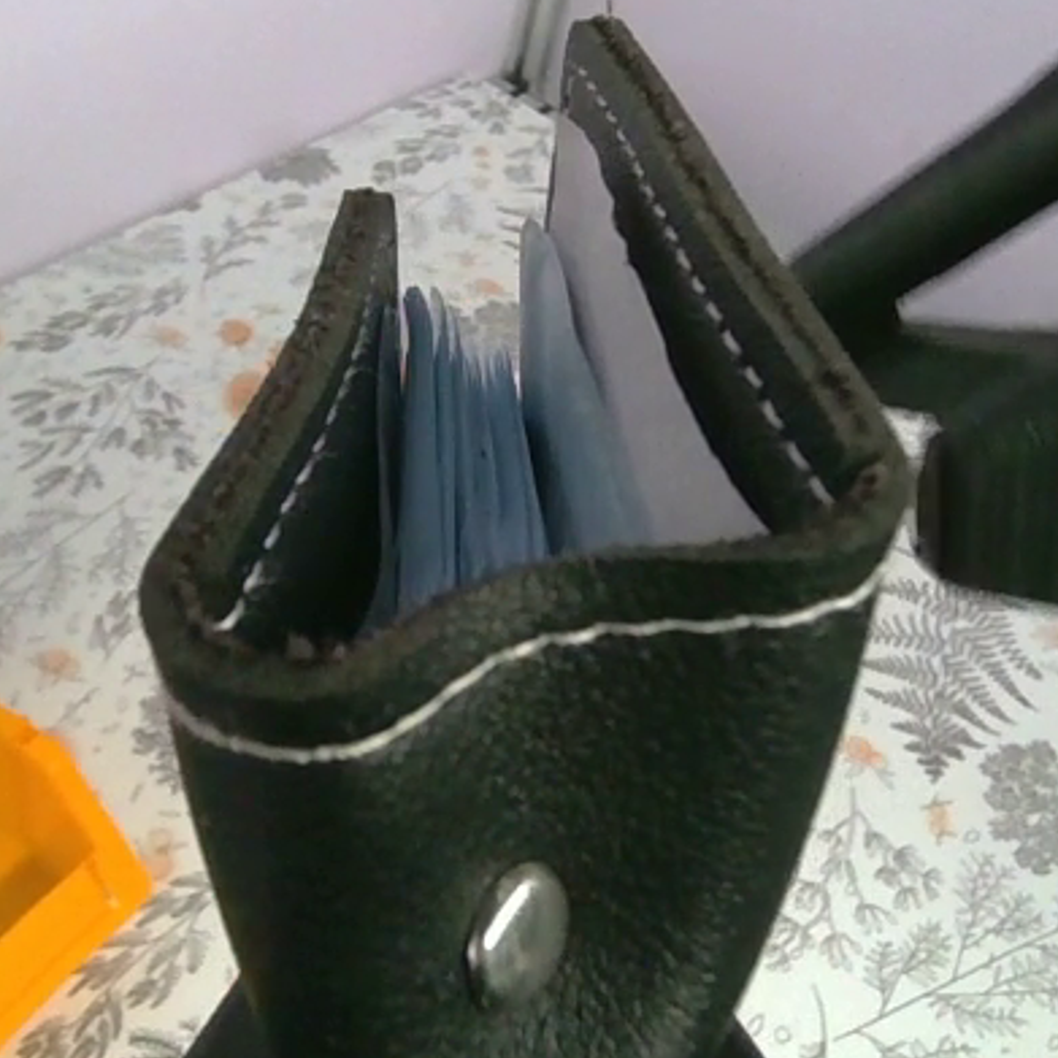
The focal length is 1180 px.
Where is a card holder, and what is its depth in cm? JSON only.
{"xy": [510, 769], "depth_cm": 4.8}
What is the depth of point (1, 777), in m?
0.425
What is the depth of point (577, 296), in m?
0.096
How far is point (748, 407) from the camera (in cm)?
6.3
